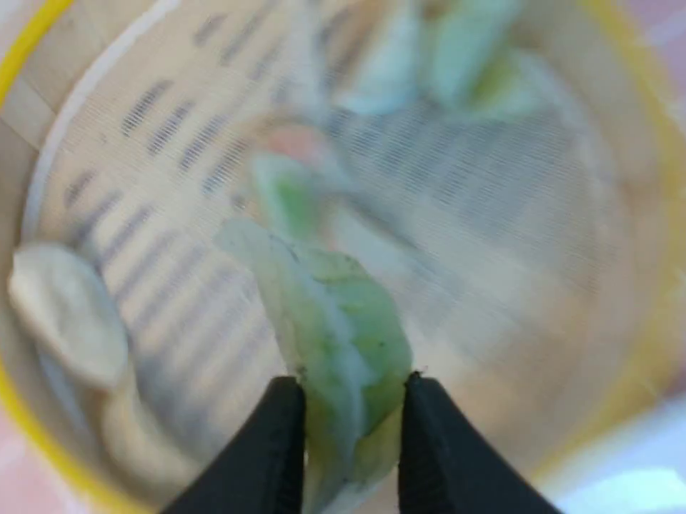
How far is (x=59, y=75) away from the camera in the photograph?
9.84 inches

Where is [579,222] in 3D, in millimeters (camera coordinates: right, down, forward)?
(102, -15, 280)

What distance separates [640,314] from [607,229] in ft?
0.126

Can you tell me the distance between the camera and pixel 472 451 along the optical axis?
3.46 inches

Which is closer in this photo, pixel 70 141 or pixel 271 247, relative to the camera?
pixel 271 247

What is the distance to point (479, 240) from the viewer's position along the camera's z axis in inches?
10.97

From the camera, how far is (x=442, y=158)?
277 millimetres

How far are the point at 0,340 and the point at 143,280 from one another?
0.189 feet

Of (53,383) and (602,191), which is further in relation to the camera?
(602,191)

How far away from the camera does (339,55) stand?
27.4 cm

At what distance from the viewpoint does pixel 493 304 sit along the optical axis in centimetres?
27.7

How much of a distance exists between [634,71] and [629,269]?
8.1 centimetres

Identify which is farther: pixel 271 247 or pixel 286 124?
pixel 286 124

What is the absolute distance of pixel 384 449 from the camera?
11.0 cm

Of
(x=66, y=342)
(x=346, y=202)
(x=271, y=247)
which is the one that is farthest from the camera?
(x=346, y=202)

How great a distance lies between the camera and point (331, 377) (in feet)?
0.355

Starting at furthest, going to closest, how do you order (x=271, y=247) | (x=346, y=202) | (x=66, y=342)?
(x=346, y=202), (x=66, y=342), (x=271, y=247)

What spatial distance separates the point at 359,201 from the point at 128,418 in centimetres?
12.3

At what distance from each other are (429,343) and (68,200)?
16.0 centimetres

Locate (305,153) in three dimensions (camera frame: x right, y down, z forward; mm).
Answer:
(-15, -42, 261)

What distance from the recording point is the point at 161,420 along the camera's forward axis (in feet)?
0.831

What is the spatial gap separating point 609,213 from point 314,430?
0.701ft

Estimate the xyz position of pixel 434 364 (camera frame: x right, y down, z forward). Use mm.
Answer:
(39, 45, 272)
